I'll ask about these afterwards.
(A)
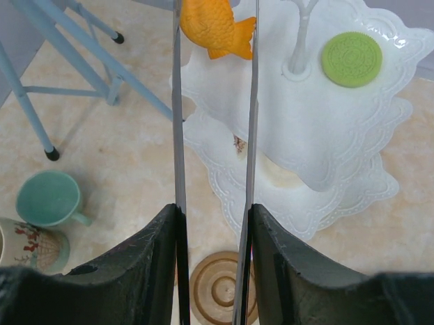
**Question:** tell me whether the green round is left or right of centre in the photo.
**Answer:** right

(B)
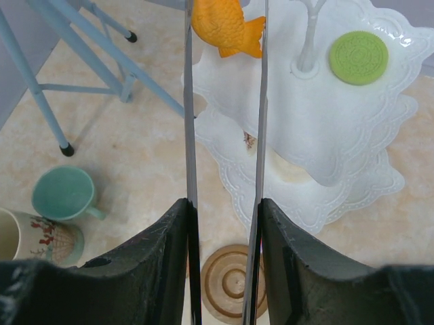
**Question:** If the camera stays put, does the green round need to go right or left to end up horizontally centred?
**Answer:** left

